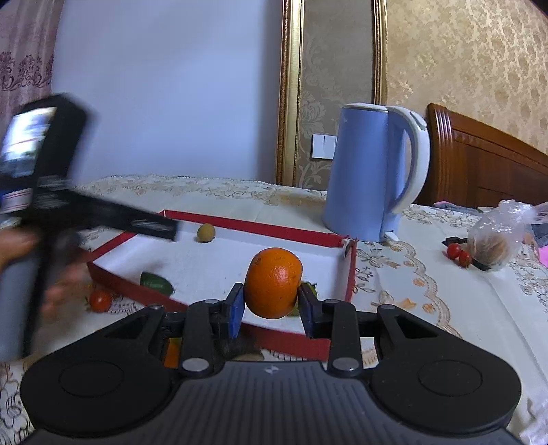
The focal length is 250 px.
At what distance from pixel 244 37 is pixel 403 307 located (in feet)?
3.52

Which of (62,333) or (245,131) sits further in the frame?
(245,131)

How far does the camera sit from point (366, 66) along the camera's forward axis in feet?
2.58

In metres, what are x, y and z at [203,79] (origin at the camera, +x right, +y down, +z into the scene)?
(-0.281, -0.619, 0.905)

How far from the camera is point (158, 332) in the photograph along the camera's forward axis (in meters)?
0.07

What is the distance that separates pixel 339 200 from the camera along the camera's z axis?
0.43m

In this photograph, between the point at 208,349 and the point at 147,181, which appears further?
the point at 147,181

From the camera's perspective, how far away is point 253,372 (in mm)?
54

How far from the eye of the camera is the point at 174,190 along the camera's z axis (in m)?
0.64

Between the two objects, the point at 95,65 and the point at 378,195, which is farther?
the point at 95,65

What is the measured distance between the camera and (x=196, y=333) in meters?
0.07

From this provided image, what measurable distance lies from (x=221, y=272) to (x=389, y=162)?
1.007 feet

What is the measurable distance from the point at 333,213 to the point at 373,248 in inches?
3.88

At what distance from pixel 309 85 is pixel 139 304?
89.2 centimetres

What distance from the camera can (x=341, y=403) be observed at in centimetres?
4.3

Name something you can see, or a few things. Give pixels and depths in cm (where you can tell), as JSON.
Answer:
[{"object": "plastic bag", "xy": [496, 236]}, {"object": "tray", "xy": [301, 235], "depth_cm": 37.0}]

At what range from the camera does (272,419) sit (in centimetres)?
4.0

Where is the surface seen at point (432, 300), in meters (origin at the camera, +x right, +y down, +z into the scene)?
(0.205, 0.091, 0.272)
